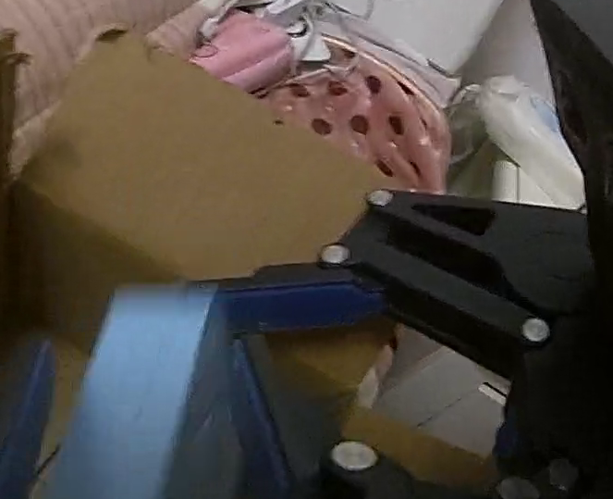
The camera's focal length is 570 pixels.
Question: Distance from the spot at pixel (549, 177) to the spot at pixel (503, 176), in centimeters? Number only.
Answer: 5

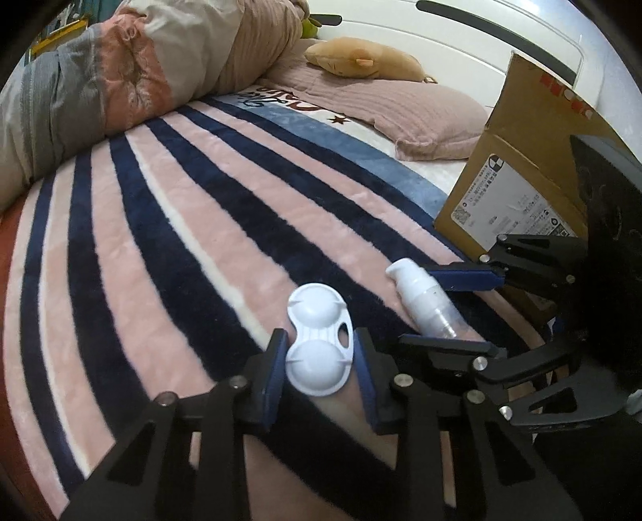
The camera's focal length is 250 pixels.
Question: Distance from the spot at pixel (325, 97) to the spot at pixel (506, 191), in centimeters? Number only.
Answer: 38

